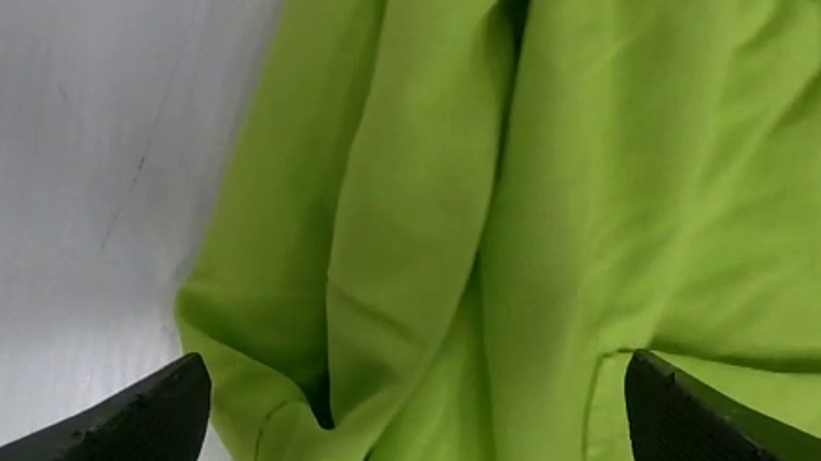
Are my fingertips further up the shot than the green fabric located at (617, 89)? No.
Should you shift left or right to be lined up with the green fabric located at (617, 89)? Right, no doubt.
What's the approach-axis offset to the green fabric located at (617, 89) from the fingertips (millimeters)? Looks like 62mm.
